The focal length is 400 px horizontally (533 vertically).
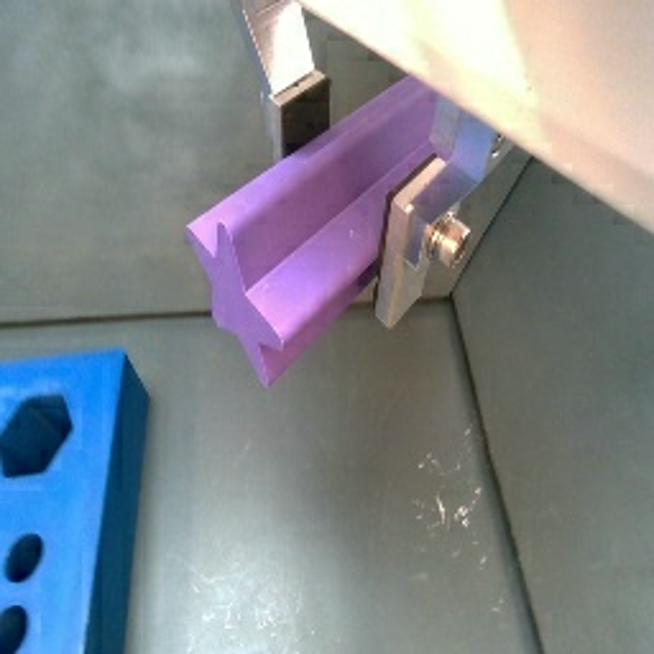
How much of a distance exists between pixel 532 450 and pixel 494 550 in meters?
0.055

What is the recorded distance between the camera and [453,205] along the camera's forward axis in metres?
0.108

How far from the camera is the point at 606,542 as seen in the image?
0.725ft

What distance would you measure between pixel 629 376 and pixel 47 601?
333mm

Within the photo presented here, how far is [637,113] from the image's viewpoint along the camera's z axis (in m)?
0.054

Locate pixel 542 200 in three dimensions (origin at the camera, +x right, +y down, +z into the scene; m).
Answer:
(0.171, -0.074, 0.303)

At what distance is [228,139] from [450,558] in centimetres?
27.5

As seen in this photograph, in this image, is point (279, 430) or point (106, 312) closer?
point (279, 430)

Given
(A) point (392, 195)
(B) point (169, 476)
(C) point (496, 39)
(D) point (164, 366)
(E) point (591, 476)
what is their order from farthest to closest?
(D) point (164, 366) → (B) point (169, 476) → (E) point (591, 476) → (A) point (392, 195) → (C) point (496, 39)

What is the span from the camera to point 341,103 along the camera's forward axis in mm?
305

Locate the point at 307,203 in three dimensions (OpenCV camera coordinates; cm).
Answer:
(-0.4, -3.0, 12.6)

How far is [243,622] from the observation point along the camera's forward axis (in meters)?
0.241

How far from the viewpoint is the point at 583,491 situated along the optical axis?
0.770 feet

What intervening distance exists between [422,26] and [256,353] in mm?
79

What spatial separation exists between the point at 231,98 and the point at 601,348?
11.27 inches

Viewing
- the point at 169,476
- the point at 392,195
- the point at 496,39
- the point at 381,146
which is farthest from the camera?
the point at 169,476

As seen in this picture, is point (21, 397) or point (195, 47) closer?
point (21, 397)

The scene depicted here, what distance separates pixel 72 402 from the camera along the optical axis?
0.247 metres

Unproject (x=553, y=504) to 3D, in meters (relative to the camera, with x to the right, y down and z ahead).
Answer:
(0.144, 0.081, 0.244)

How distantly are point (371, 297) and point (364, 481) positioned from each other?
4.58 inches

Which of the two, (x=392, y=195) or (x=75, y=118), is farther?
(x=75, y=118)

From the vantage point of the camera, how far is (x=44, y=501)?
22.0cm

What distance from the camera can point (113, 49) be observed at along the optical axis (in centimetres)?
29.2
